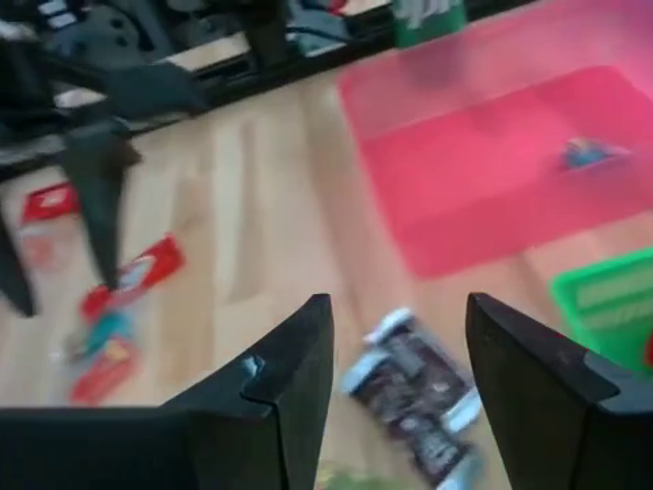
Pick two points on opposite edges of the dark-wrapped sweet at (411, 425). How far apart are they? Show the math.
True span ≈ 2.7 cm
Edges: (396, 440), (434, 405)
Span in pixels = √((434 − 396)² + (440 − 405)²) = 52 px
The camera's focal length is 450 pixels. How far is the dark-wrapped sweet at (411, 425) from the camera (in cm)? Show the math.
Depth = focal length × true span ÷ span in pixels = 450 × 2.7 ÷ 52 = 23.4 cm
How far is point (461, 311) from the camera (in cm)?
27.7
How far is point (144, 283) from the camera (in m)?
0.345
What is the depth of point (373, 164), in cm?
38.4
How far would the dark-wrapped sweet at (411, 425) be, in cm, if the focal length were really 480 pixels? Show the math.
Depth = focal length × true span ÷ span in pixels = 480 × 2.7 ÷ 52 = 24.9 cm
